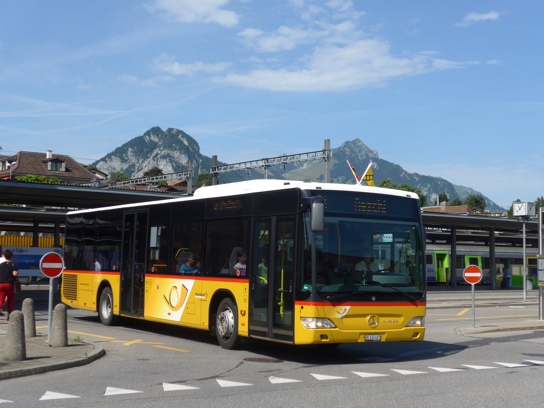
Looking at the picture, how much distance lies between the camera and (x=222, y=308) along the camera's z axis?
12672mm

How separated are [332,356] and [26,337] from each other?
593 centimetres

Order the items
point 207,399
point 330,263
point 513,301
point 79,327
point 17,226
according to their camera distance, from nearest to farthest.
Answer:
1. point 207,399
2. point 330,263
3. point 79,327
4. point 513,301
5. point 17,226

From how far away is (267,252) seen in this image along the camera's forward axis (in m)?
11.7

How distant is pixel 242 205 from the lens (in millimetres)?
12578

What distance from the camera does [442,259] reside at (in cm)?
5650

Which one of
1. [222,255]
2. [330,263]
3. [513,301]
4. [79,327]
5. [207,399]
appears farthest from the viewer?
[513,301]

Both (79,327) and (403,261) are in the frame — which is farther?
(79,327)

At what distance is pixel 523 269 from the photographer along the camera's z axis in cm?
3719

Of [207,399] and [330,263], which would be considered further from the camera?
[330,263]

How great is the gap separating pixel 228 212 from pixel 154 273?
3.23m

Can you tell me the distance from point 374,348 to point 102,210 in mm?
8373

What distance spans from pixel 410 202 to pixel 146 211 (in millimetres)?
6649

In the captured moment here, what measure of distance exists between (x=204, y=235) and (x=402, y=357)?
177 inches

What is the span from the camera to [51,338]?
38.8ft

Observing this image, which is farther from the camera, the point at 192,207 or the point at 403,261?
the point at 192,207

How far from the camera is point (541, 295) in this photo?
20.5 metres

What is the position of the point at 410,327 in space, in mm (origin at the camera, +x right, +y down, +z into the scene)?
(2355, 2093, 11484)

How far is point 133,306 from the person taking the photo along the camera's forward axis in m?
15.9

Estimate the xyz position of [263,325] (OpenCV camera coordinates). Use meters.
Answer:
(-0.15, 2.07, 11.46)

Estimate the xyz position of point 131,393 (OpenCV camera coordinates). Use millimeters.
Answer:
(-1709, 2311, 8227)

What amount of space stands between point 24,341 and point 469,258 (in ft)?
168

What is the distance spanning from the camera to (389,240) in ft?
37.4
